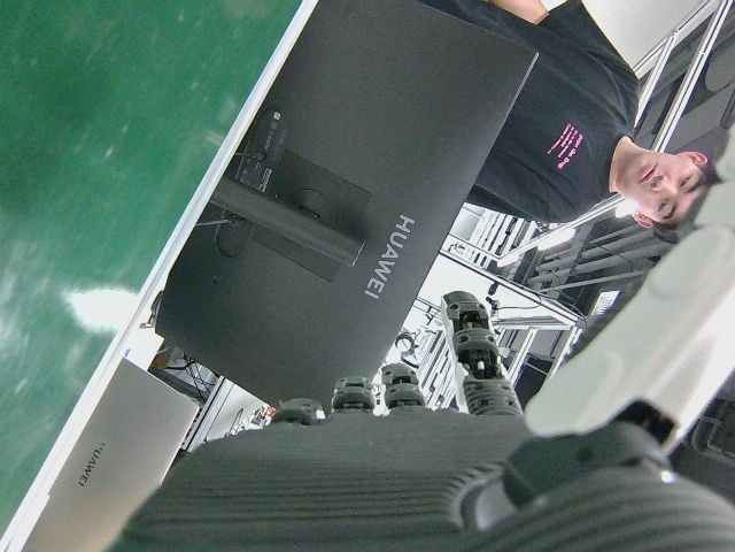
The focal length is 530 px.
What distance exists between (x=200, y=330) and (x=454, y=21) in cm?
49.0

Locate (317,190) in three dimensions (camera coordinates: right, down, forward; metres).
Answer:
(-0.061, -0.107, 0.636)

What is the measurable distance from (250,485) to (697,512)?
0.192 ft

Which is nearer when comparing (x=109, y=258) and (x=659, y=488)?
(x=659, y=488)

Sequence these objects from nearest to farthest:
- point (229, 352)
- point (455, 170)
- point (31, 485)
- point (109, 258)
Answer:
point (109, 258), point (31, 485), point (455, 170), point (229, 352)

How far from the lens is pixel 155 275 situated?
250mm

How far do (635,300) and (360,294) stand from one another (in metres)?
0.567

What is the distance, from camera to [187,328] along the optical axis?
2.351 ft

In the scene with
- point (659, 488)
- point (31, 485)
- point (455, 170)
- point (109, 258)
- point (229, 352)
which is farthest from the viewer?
point (229, 352)

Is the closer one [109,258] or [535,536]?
[535,536]

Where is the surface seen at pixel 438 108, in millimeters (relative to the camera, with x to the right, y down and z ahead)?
(76, -189, 589)

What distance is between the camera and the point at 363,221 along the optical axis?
2.061 feet

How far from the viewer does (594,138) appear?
1.370 meters

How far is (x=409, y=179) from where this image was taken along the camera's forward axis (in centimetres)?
60.8

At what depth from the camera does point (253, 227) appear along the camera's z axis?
2.193ft

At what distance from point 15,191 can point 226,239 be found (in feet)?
1.797

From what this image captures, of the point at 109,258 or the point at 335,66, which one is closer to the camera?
the point at 109,258

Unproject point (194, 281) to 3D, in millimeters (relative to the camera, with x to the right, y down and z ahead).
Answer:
(-229, 2, 700)

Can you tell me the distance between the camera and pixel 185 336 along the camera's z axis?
0.720m

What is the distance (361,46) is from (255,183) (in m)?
0.202

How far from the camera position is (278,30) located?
0.250 metres

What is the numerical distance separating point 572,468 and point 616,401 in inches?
0.44

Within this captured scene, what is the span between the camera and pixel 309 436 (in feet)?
0.302
